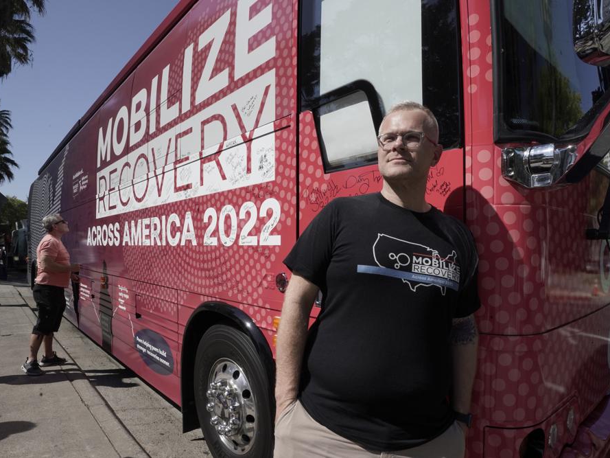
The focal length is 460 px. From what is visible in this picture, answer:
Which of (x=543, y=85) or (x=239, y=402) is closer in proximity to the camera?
(x=543, y=85)

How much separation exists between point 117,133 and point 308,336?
388cm

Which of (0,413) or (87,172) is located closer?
(0,413)

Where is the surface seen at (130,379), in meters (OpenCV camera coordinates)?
(-1.95, 1.68, 5.20)

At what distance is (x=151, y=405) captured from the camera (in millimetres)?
4378

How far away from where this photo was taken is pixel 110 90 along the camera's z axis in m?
5.14

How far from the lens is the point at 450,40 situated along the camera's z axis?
165cm

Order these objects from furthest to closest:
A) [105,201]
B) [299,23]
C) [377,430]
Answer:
[105,201] → [299,23] → [377,430]

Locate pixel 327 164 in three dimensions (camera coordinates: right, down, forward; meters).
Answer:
(0.10, -0.29, 2.07)

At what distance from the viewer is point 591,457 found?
1845 millimetres

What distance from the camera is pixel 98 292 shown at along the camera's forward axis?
553cm

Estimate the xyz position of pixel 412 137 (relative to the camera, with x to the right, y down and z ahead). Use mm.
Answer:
(354, -301, 1535)

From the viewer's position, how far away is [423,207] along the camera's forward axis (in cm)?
159

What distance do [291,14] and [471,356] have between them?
1.80m

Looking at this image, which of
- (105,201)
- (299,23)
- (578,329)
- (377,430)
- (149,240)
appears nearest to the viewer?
(377,430)

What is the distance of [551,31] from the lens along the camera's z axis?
176 centimetres

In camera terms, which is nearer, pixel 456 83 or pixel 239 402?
pixel 456 83

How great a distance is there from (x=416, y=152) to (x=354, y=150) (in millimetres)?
451

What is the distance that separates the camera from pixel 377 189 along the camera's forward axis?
5.99ft

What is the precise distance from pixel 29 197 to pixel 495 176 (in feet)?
45.6

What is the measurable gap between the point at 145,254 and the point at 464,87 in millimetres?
3113

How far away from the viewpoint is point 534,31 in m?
1.68

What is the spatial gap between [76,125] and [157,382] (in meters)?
4.57
